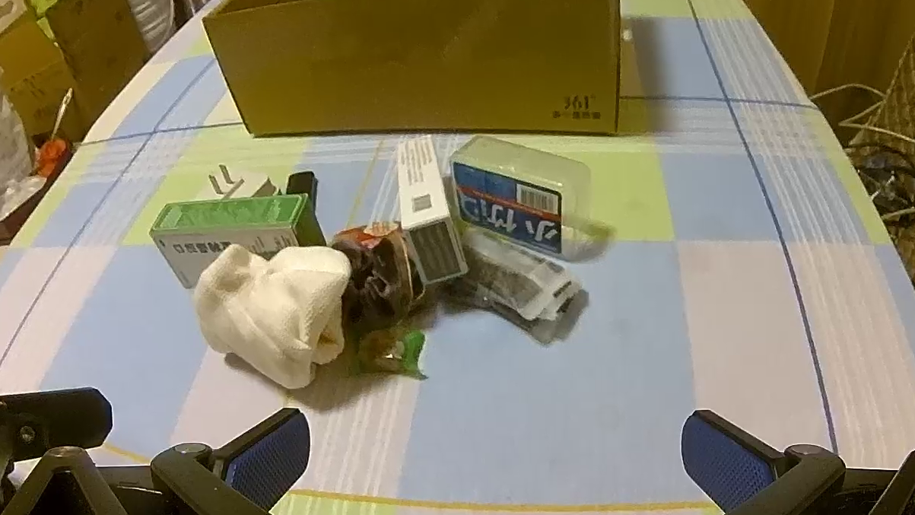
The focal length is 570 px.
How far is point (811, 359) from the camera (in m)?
0.289
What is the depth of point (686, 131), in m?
0.437
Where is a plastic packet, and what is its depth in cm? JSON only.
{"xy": [389, 350], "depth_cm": 31.5}
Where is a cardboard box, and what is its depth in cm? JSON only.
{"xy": [482, 20], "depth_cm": 37.6}
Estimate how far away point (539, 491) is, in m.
0.263
